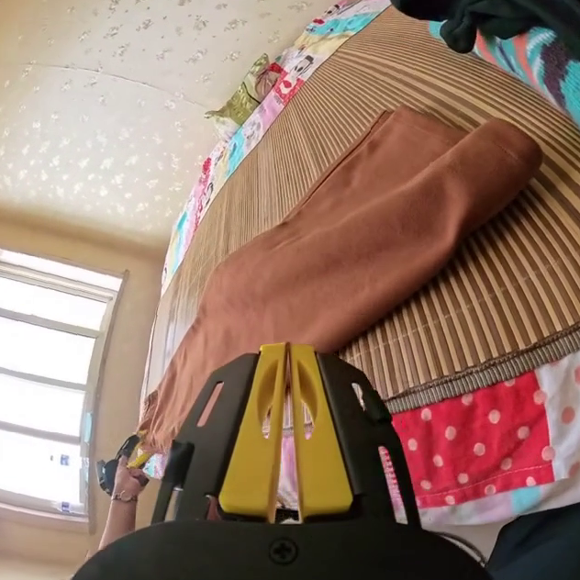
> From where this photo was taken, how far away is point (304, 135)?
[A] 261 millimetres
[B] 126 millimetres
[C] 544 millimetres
C
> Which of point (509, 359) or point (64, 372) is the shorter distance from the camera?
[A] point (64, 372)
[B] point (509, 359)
B
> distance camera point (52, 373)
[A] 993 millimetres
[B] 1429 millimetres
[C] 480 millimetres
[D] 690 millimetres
B
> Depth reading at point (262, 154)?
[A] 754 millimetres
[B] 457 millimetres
A
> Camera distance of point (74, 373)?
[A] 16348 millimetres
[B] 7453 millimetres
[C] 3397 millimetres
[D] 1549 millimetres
D
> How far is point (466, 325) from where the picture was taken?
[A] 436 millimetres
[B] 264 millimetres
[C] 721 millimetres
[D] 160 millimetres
D
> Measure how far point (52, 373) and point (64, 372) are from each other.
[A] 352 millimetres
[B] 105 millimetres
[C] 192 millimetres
B
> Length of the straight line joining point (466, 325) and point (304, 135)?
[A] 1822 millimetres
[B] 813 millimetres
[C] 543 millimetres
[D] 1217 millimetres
C
